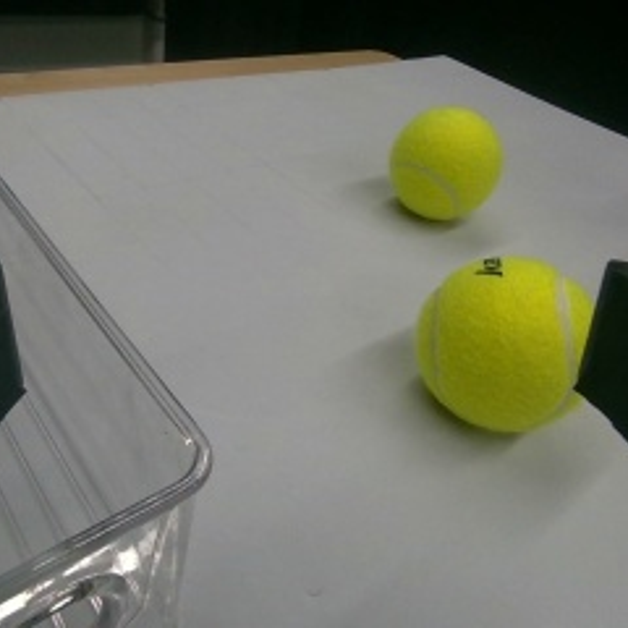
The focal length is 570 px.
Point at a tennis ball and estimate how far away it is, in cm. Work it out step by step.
Location: (506, 317)
Opposite edges: (485, 428), (516, 256)
Size in the image = √((516 − 485)² + (428 − 256)²) = 175 px
True size ≈ 6.4 cm
Depth = focal length × true size / size in the image = 570 × 6.4 / 175 = 20.8 cm
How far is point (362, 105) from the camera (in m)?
0.514
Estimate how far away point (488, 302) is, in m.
0.197
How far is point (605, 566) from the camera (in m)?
0.187
